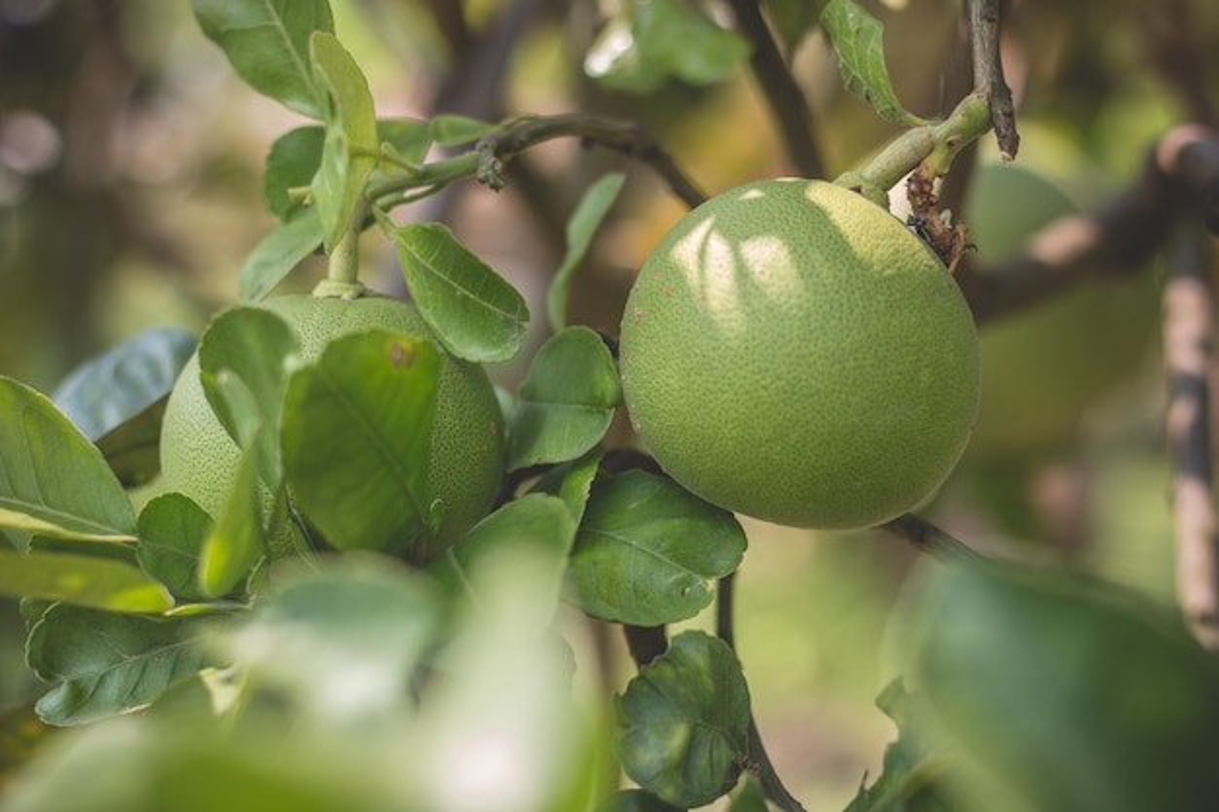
> So how far away from us is the spot at pixel (326, 460) in this picture, in cm?
70.6
> Quick one: depth of the smaller green pomelo at (801, 359), in cm?
75.2
> How far does the camera sit from the spot at pixel (332, 474), in cm?
71.1
> So how far away from us is the dark green leaf at (365, 439) in this picture, in cm?
71.5
> does the spot at pixel (811, 513) exceed 200 cm in distance from the camera
True or false?
false
